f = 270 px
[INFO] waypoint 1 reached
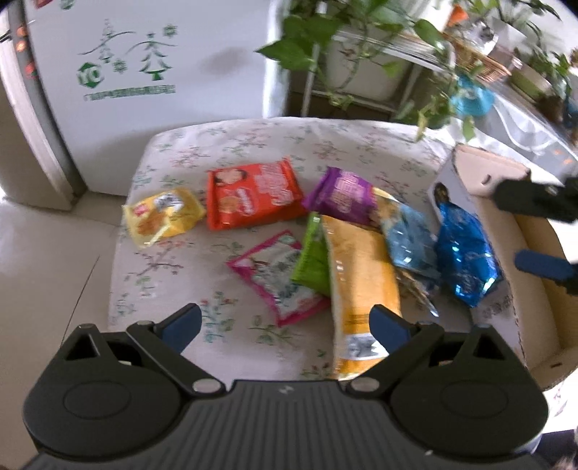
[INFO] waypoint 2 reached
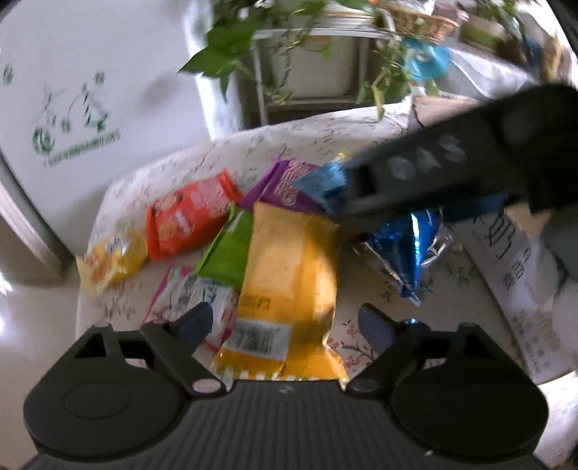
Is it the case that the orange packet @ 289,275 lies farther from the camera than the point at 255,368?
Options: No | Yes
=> Yes
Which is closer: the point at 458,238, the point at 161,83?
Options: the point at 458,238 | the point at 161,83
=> the point at 458,238
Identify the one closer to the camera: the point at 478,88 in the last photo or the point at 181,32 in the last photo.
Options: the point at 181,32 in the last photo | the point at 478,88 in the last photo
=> the point at 181,32 in the last photo
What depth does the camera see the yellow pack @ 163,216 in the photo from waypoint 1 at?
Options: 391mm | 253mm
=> 253mm
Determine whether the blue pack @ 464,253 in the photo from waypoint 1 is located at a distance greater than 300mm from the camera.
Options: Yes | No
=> No
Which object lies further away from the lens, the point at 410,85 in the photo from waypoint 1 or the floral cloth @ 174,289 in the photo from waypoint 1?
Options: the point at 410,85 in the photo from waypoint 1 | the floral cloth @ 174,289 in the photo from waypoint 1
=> the point at 410,85 in the photo from waypoint 1
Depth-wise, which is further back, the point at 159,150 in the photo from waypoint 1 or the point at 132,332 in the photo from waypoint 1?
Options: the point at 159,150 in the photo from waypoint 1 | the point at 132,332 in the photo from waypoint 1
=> the point at 159,150 in the photo from waypoint 1
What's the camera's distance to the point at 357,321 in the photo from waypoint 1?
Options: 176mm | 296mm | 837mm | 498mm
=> 176mm
